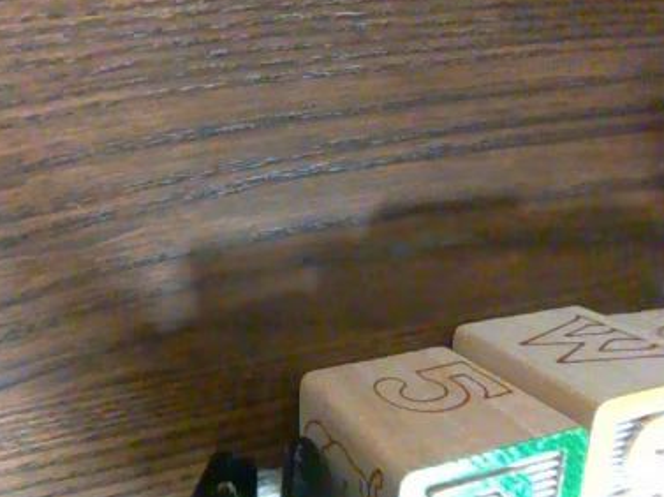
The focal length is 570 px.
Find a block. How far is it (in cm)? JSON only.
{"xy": [451, 453], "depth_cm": 7.3}
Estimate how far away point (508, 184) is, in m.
0.10
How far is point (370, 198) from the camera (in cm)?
9.3
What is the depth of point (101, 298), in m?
0.08
